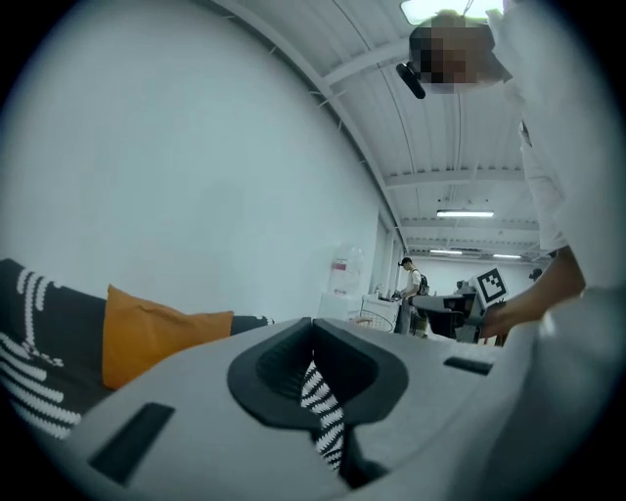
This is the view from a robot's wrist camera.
point (388,182) z distance from camera	2.16 m
point (385,153) depth (from camera)	1.71 m
measured depth of point (383,148)	1.64 m
range to point (312,117)	1.05 m
depth excess of point (397,155) over point (342,200)	0.23 m
